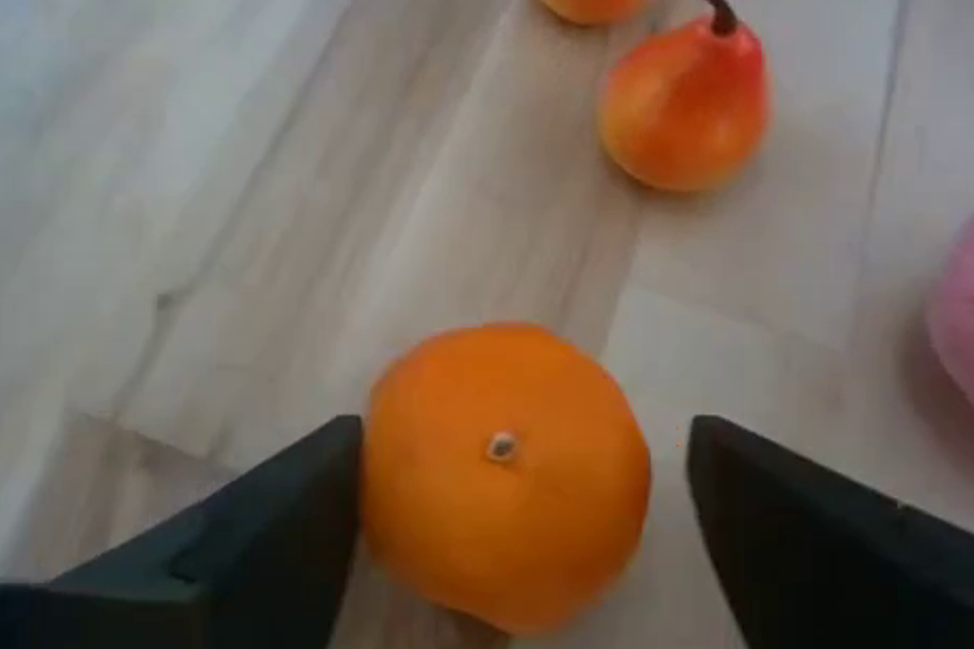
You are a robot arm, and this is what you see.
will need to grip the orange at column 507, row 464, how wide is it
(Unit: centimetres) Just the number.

4.0

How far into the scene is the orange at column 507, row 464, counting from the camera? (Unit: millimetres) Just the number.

89

